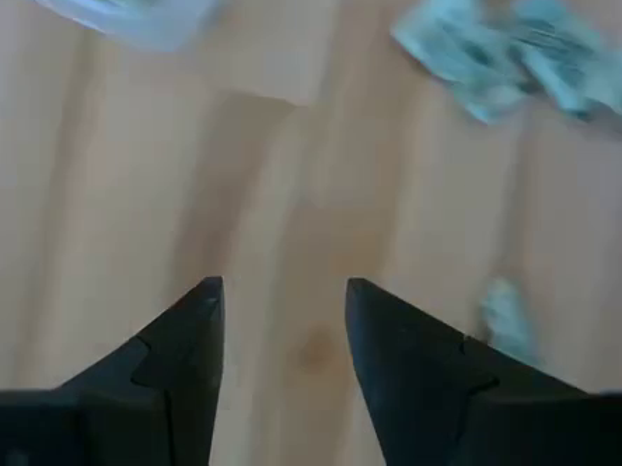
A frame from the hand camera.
Looking through the camera, the pale green packet at pixel (559, 46) is about 17.9 cm away.
Aligning the claw with the pale green packet at pixel (559, 46) in the end effector's frame takes 11.5 cm to the right and 5.9 cm up.
